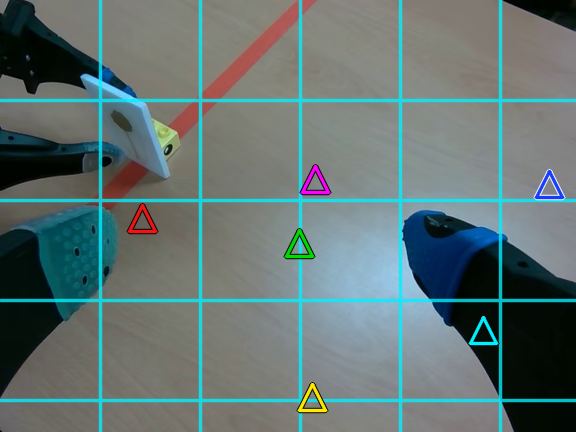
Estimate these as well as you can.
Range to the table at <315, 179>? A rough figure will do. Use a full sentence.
The photo places the table at <315, 179> at a depth of 0.34 m.
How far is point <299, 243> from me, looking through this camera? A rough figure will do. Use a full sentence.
Point <299, 243> is at a depth of 0.31 m.
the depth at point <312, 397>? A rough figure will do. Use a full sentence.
Seen from the camera, point <312, 397> lies at a depth of 0.26 m.
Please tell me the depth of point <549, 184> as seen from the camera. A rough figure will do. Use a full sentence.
The photo places point <549, 184> at a depth of 0.37 m.
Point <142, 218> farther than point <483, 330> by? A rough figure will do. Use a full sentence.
The camera's distance to point <142, 218> is greater than its distance to point <483, 330> by 0.22 m.
